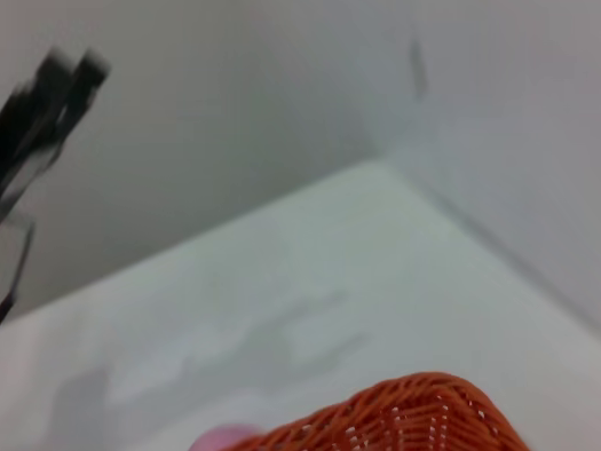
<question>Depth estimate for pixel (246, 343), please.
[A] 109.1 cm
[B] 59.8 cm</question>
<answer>[B] 59.8 cm</answer>
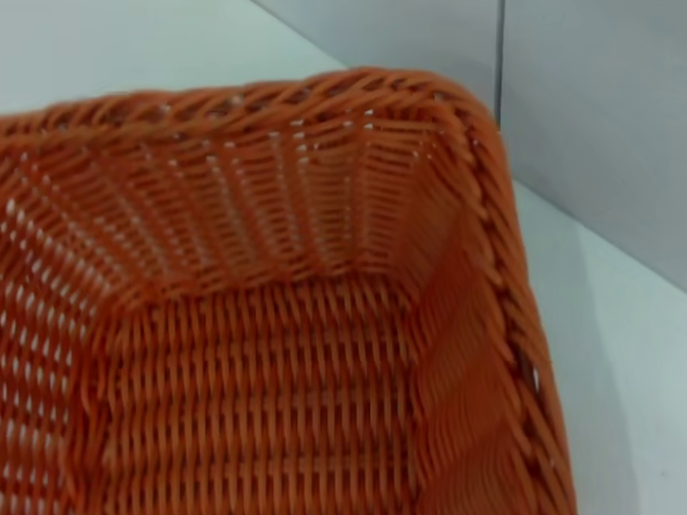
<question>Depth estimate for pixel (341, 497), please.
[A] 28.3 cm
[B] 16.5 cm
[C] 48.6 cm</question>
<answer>[A] 28.3 cm</answer>
